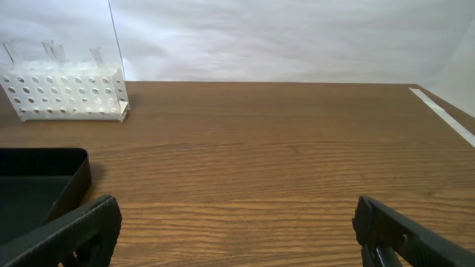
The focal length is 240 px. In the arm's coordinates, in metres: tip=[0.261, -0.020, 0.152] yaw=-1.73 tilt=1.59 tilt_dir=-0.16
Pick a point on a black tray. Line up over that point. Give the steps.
Black tray: at (45, 173)
Where the gripper would land: below the picture
Offset right in the picture ≈ -0.267 m
Offset up in the picture ≈ 0.162 m
Picture right, in the arm's axes = (cos(yaw), sin(yaw)) = (cos(-1.73), sin(-1.73)) = (-0.159, -0.987)
Picture up, in the arm's axes = (-sin(yaw), cos(yaw)) = (0.987, -0.159)
Move = offset right × picture right + offset up × picture up = -0.267 × (-0.159, -0.987) + 0.162 × (0.987, -0.159) = (0.202, 0.238) m
Target = tip + move = (0.261, -0.020) + (0.202, 0.238) = (0.463, 0.218) m
Length of the move = √(0.202² + 0.238²) = 0.312 m
Lined up before moving (within 0.02 m)? 0.312 ≥ 0.02, so no
